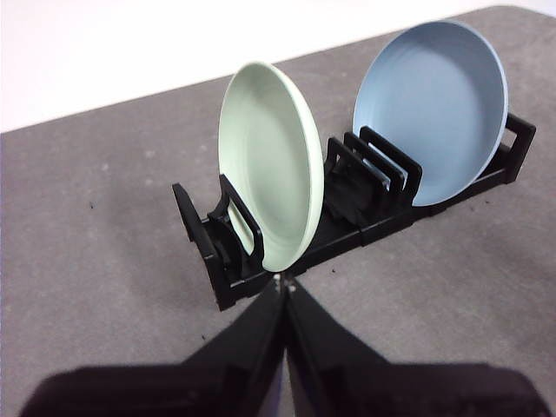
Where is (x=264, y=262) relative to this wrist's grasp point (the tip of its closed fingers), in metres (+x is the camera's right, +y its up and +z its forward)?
(-0.020, -0.026, 0.255)

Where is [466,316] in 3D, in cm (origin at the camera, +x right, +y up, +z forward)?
(16.8, -9.9, 36.6)

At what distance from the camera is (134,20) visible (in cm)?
67.2

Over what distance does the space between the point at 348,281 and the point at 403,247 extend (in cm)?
7.7

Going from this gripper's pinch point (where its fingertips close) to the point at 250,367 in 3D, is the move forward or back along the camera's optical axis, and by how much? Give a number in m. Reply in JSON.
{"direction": "back", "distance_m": 0.055}

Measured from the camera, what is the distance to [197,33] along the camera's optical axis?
28.69 inches

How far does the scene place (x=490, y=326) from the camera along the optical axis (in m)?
0.357

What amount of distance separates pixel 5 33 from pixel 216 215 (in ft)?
1.544

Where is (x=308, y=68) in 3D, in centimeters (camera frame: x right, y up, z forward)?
(4.8, 27.9, 78.3)

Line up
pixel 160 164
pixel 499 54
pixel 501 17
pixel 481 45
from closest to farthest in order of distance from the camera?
pixel 481 45
pixel 160 164
pixel 499 54
pixel 501 17

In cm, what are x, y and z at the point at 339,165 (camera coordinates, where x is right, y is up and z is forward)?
(6.7, 5.4, 48.5)

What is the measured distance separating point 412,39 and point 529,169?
9.06 inches

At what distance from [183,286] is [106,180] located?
237mm

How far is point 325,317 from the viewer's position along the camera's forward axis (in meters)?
0.099

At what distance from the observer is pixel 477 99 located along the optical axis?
0.422 metres

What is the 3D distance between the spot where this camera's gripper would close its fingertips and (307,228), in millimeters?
190

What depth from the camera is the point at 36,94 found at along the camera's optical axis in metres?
0.669

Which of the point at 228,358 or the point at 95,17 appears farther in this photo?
the point at 95,17

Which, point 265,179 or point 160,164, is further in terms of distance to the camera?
point 160,164

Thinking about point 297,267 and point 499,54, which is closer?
point 297,267

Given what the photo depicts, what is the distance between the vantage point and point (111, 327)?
381 mm

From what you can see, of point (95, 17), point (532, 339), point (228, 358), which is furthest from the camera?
point (95, 17)

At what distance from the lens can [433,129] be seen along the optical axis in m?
0.458

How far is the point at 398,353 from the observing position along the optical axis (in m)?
0.344

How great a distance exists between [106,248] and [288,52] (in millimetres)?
572

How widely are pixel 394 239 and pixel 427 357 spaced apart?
0.138 m

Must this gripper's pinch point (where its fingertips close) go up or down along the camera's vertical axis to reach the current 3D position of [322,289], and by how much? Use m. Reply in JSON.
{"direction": "down", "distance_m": 0.055}
